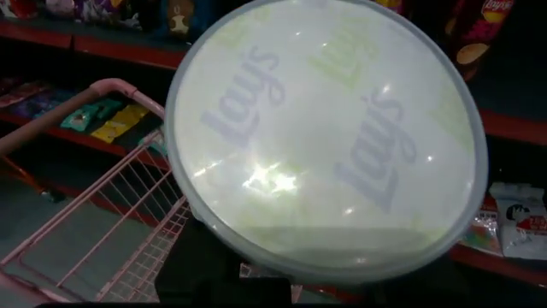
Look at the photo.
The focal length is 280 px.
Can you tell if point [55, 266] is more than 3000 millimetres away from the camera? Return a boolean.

false

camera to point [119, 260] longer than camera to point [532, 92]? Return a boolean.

true

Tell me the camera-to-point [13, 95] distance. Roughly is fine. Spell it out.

one thousand one hundred ninety-three millimetres

